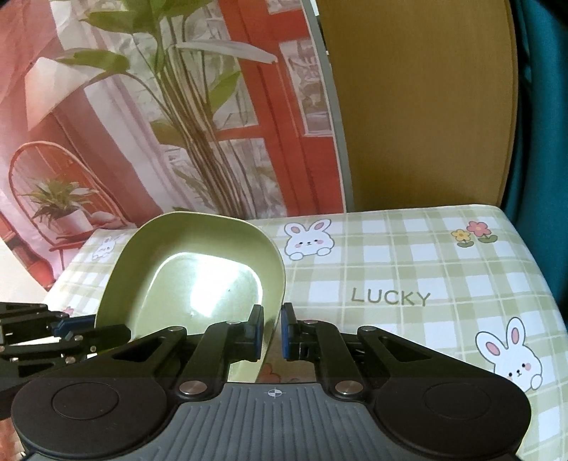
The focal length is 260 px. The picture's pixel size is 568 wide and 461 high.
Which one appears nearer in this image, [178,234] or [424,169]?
[178,234]

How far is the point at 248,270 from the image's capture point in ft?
0.617

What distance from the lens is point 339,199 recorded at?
438 millimetres

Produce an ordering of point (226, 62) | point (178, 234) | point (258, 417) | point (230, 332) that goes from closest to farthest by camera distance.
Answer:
point (258, 417) → point (230, 332) → point (178, 234) → point (226, 62)

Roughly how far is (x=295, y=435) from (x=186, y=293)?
0.544ft

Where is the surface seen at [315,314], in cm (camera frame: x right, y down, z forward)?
(5.1, 7.5, 29.2)

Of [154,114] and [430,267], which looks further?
[154,114]

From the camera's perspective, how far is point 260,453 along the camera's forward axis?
0.037m

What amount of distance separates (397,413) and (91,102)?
1.852ft

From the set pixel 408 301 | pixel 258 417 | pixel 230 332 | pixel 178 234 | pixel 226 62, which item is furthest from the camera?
pixel 226 62

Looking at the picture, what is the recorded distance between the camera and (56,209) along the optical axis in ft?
1.920

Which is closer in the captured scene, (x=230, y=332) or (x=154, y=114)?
(x=230, y=332)

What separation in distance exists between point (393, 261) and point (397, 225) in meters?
0.081

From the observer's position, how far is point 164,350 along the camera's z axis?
0.231 feet

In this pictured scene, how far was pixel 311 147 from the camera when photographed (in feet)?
1.272

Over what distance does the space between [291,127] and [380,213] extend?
0.640 ft

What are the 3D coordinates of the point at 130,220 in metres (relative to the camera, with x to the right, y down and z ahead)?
(-0.359, -0.070, 0.614)

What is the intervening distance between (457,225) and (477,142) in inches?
5.72

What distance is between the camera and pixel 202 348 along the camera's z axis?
0.075m

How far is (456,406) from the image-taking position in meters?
0.041

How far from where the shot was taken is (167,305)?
0.192 m

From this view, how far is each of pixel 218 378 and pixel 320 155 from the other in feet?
1.272

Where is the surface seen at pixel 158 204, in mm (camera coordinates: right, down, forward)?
(-250, -97, 555)
